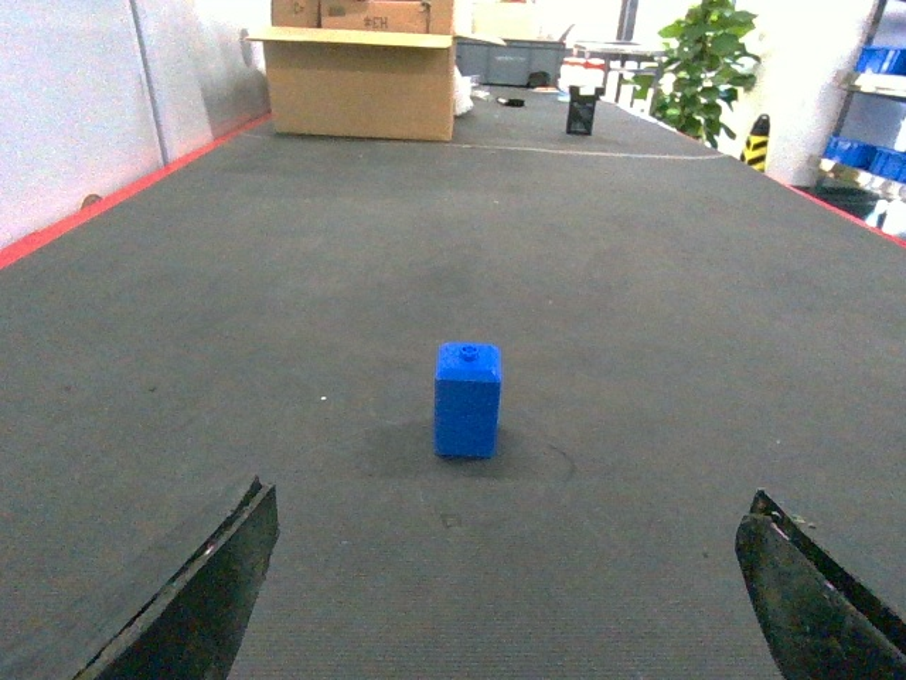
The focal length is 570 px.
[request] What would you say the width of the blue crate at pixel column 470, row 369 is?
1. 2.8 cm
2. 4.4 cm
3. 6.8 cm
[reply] 2
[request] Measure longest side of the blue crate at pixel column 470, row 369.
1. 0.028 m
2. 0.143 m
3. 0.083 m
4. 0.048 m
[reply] 3
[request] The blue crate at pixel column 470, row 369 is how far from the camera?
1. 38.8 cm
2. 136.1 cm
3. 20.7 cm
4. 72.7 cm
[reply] 1
